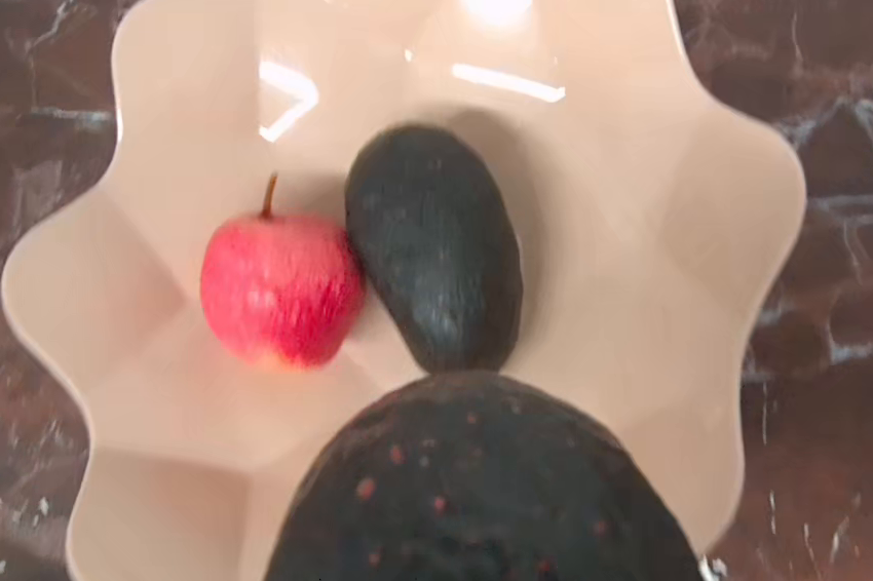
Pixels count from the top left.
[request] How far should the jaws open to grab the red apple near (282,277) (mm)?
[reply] About 53mm.
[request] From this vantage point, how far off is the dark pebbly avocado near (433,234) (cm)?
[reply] About 22.8cm.
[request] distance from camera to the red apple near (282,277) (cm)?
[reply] About 22.6cm.
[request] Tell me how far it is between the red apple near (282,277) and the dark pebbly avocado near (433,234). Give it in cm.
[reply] About 5.0cm.
